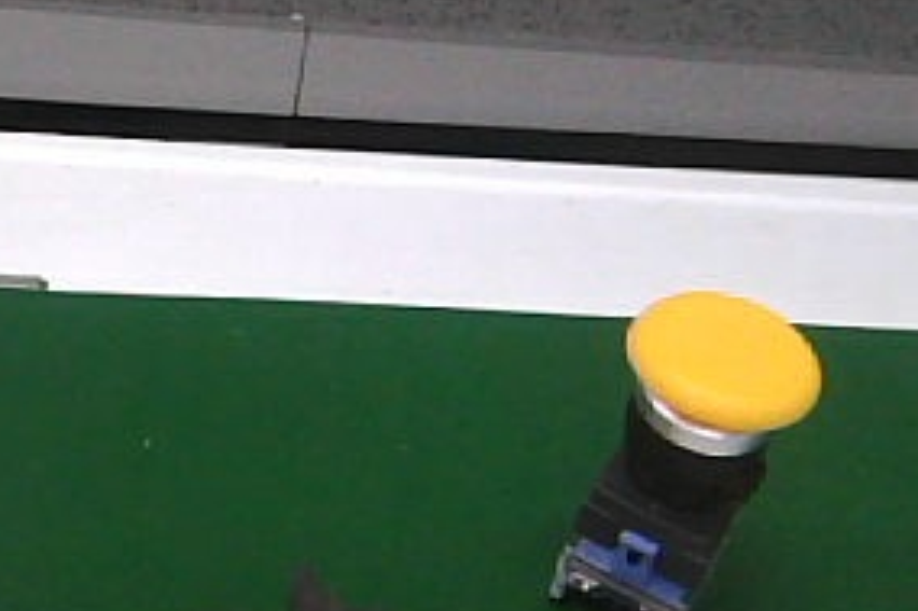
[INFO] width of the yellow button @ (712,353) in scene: 1.5 in.
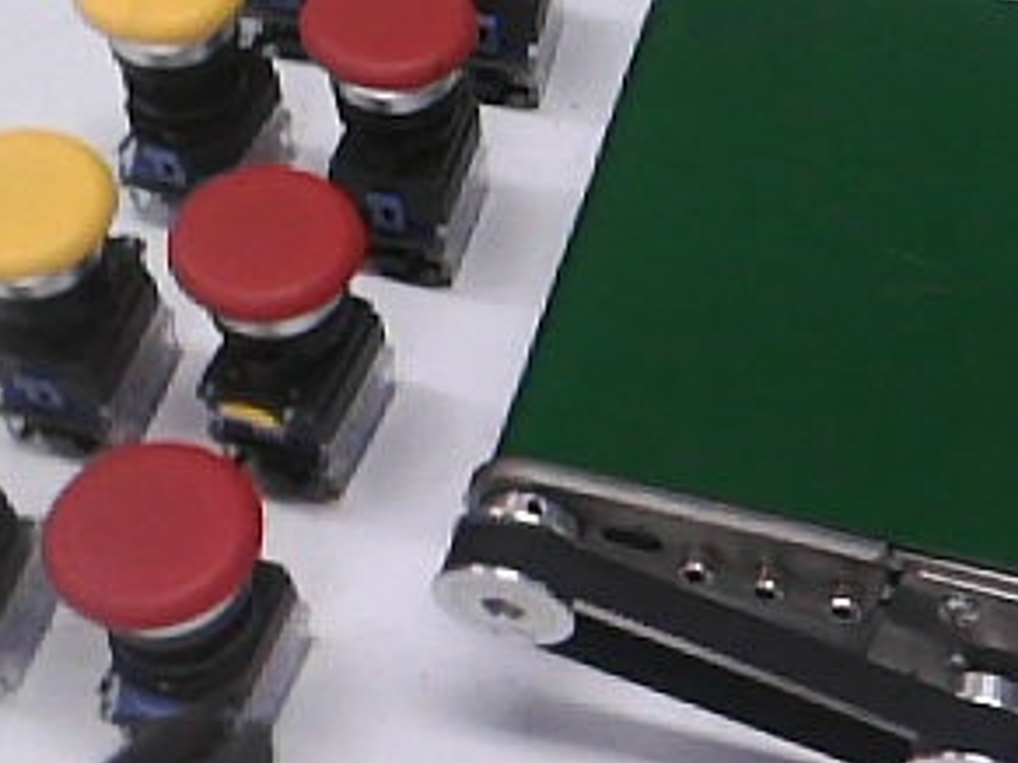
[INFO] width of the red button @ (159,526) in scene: 1.5 in.
